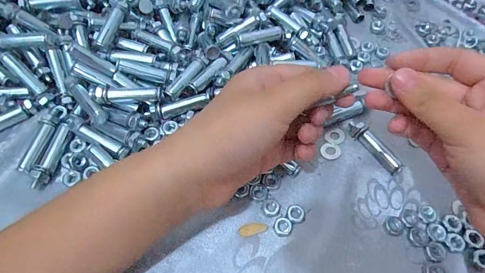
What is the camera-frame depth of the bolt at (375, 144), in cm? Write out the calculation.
Edges: (349, 121), (399, 171)
Physical size parallel to the image plane ≈ 5.8 cm
Size in pixels = sqrt((399 - 349)^2 + (171 - 121)^2) = 71 px
Focal length ≈ 330 px
Distance = focal length * physical size / size in pixels = 330 * 5.8 / 71 = 27.0 cm
